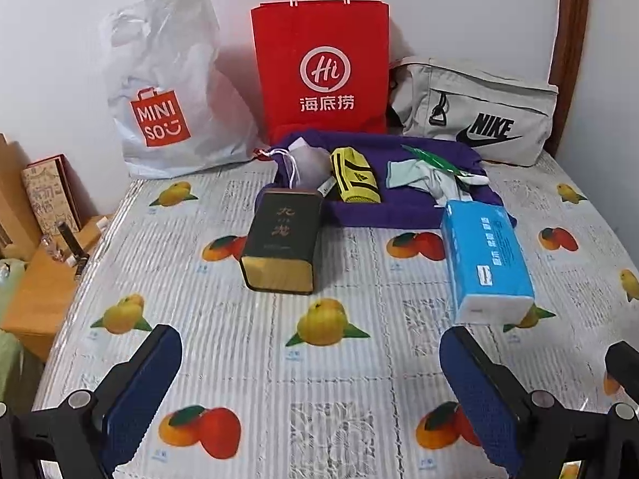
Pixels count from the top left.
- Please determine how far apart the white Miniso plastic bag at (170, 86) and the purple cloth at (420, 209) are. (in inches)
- roughly 15.9 in
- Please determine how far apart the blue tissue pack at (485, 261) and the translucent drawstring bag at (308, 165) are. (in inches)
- roughly 11.0 in
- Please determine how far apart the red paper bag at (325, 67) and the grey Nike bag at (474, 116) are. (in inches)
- roughly 11.1 in
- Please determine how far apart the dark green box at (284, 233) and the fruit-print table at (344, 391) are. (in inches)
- roughly 7.0 in
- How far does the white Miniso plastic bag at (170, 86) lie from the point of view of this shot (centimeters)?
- 43.1 cm or so.
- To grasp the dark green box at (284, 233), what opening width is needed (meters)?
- My estimate is 0.079 m.
